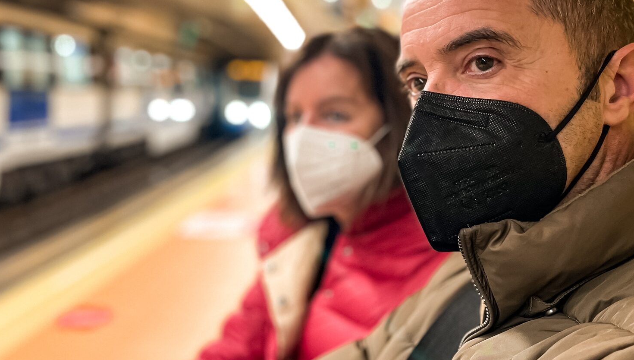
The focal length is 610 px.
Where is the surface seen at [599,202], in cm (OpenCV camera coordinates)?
(45, 4, 99)

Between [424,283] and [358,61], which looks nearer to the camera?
[424,283]

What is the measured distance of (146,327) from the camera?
2.95 meters

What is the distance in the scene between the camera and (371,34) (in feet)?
7.31

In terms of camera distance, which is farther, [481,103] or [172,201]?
[172,201]

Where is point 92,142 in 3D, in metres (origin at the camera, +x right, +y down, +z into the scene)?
(-3.58, -0.59, 9.58)

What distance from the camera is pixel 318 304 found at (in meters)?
2.14

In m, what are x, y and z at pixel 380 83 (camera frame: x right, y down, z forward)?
(0.23, -0.35, 2.18)

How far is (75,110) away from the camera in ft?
28.0

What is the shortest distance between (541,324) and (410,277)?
3.06 feet

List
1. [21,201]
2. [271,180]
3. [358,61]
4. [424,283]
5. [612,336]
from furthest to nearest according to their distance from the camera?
[21,201] → [271,180] → [358,61] → [424,283] → [612,336]

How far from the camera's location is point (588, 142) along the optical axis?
3.68ft

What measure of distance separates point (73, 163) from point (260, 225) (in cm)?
726

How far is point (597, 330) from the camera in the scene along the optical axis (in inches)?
33.9

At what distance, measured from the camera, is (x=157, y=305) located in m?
3.33

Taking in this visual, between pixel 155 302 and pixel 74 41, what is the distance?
20.7 feet

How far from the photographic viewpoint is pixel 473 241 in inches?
41.1

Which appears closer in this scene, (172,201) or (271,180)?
(271,180)

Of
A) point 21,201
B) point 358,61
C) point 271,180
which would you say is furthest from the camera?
point 21,201

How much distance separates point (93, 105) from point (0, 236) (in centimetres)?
382

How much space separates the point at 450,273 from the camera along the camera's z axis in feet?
4.92

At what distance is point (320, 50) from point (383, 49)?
0.24m

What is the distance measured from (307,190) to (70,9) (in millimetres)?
7448
